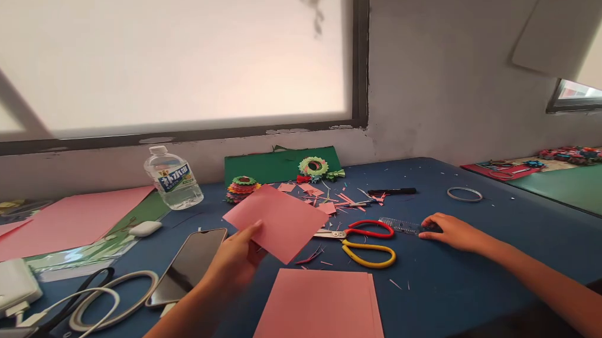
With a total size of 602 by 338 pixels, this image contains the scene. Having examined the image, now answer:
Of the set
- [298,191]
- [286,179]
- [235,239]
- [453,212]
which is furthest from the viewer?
[286,179]

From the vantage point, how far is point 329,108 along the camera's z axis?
2.219 feet

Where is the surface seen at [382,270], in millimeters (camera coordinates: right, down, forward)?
(138, 227, 330)

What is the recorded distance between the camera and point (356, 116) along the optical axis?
711 millimetres

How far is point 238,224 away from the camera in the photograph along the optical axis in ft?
1.14

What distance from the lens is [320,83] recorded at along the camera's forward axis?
62.5 cm

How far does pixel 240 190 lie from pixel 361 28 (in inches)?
29.80

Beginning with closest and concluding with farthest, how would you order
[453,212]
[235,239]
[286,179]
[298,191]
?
[235,239] → [453,212] → [298,191] → [286,179]

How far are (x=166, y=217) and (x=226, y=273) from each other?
1.279 feet

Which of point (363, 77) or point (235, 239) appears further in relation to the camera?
point (363, 77)

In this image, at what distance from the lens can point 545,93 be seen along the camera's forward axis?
0.73m

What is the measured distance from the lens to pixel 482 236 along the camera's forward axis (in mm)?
291

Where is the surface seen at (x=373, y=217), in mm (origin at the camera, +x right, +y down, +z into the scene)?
(175, 154, 457)

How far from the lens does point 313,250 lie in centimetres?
39.2

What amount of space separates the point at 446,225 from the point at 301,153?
519mm

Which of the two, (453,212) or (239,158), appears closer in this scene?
(453,212)

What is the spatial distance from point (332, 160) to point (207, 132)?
45.3cm

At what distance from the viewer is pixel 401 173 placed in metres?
0.66

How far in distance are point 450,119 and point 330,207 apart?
0.79 m

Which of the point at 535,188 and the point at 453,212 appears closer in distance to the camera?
the point at 453,212

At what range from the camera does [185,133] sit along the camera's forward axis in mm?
702

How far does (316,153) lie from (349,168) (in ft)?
0.54

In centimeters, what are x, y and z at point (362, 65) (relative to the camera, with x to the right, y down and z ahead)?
(21.2, -48.4, 59.6)
